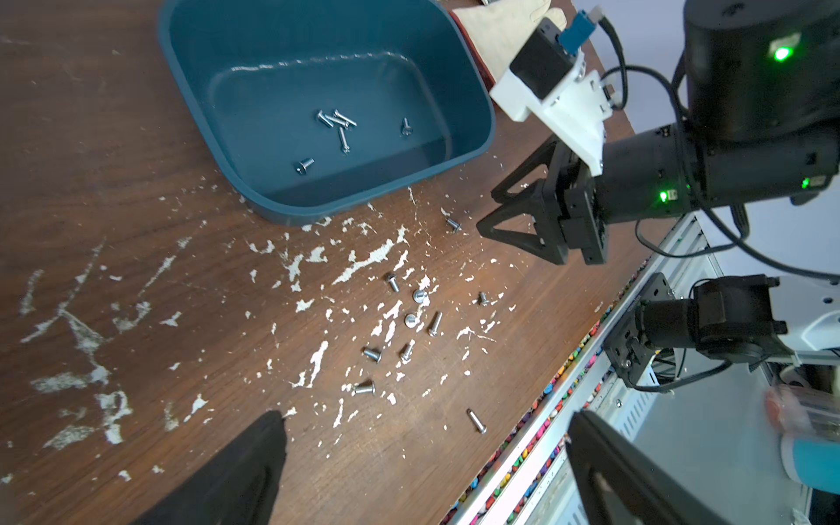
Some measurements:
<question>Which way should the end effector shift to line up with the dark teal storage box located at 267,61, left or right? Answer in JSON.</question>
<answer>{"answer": "left"}</answer>
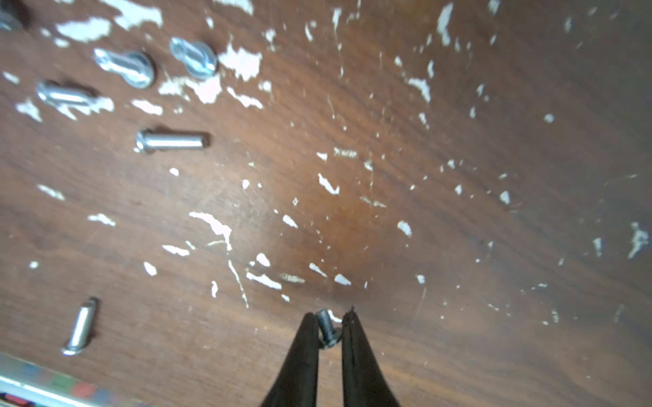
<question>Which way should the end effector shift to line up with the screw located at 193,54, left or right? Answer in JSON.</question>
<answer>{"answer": "left"}</answer>
